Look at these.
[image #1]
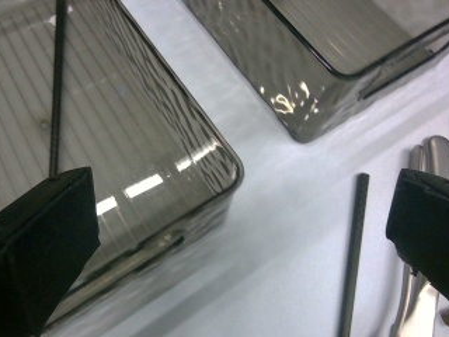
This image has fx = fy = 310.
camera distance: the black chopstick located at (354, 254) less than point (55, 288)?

No.

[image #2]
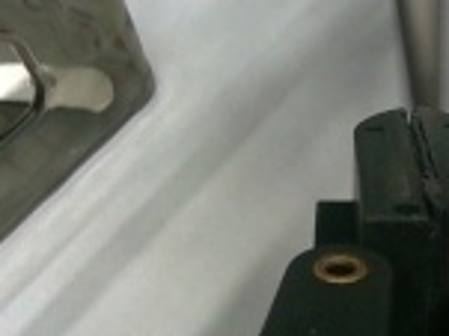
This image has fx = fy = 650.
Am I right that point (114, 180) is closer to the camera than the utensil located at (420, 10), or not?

No.

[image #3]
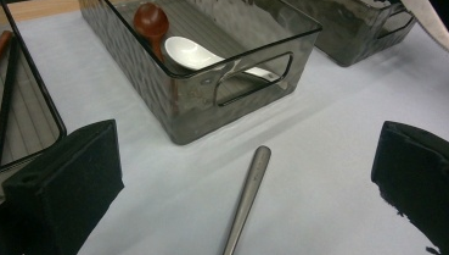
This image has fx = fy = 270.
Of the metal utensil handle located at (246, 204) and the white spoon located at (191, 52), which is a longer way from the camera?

The white spoon.

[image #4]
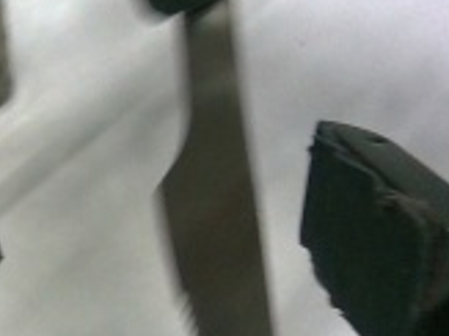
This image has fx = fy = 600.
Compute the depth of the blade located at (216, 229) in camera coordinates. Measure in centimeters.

Approximately 12.0 cm.

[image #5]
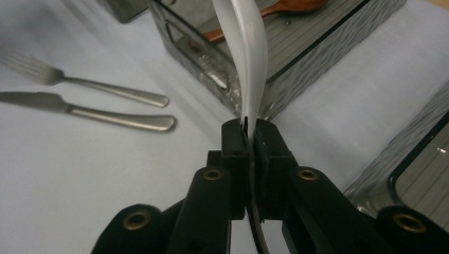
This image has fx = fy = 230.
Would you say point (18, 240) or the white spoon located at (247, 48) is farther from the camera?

Point (18, 240).

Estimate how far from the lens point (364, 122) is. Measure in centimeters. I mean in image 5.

Approximately 20.9 cm.

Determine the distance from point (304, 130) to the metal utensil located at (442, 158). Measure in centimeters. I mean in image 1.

Approximately 10.3 cm.

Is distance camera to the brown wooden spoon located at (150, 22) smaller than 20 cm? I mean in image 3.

No.

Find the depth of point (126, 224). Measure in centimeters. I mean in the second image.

Approximately 19.4 cm.

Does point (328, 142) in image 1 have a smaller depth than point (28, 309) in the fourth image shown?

No.

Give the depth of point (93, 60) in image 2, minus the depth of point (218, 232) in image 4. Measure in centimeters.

6.4 cm.

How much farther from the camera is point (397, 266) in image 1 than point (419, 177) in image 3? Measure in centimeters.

12.3 cm.

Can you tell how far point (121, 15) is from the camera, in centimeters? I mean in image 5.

Approximately 28.2 cm.

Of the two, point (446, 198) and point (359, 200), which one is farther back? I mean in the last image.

Point (446, 198).

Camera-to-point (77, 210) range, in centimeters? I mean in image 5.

Approximately 19.2 cm.

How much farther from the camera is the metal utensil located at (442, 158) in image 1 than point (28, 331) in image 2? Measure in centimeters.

3.7 cm.

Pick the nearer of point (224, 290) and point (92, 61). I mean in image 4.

Point (224, 290).

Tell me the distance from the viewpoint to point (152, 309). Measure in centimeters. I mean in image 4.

Approximately 18.1 cm.

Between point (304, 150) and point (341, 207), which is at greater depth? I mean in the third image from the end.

Point (304, 150).

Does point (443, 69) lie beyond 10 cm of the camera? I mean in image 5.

Yes.

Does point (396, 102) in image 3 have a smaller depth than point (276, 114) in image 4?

No.

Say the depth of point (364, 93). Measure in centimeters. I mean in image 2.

Approximately 20.3 cm.

